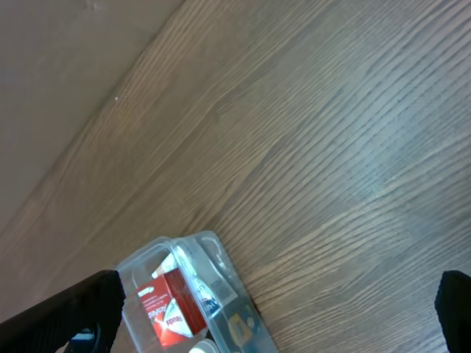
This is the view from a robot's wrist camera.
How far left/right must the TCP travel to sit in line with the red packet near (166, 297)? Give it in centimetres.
14.3 centimetres left.

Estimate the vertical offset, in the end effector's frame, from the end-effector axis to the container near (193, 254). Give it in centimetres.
22.5 centimetres down.

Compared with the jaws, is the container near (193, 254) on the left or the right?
Left.

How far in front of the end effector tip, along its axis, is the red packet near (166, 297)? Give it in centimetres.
About 24.7 centimetres.

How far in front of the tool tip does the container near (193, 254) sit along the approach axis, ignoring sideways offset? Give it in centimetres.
About 29.1 centimetres.

